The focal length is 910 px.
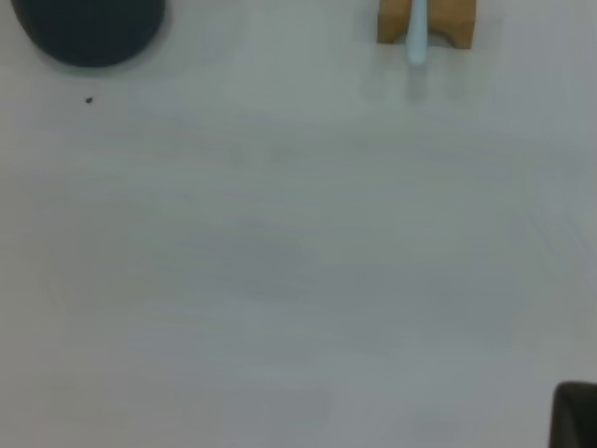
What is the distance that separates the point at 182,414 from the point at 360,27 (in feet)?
0.914

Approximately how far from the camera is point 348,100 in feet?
1.873

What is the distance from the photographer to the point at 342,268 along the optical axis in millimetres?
516

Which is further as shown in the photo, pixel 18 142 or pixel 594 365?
pixel 18 142

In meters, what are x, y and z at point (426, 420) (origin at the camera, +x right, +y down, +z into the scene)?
(0.066, 0.102, 0.474)

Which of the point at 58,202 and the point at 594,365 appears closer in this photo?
the point at 594,365

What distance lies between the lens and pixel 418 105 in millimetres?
568

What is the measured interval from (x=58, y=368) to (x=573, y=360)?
0.903 feet

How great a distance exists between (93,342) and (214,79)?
0.187 m

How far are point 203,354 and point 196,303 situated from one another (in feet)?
0.099

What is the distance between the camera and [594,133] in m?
0.555

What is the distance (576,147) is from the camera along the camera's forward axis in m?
0.551

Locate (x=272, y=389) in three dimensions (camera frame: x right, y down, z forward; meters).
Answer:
(-0.014, 0.087, 0.484)

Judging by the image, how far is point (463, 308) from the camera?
19.80 inches

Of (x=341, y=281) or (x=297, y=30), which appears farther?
(x=297, y=30)

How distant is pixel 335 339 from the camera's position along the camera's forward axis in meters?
0.496

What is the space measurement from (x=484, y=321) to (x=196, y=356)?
15.8cm

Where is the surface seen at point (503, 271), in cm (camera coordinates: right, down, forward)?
(11.6, 2.7, 51.3)

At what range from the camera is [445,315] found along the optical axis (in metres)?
0.501

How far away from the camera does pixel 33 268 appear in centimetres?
52.1

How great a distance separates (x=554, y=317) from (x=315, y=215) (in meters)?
0.146
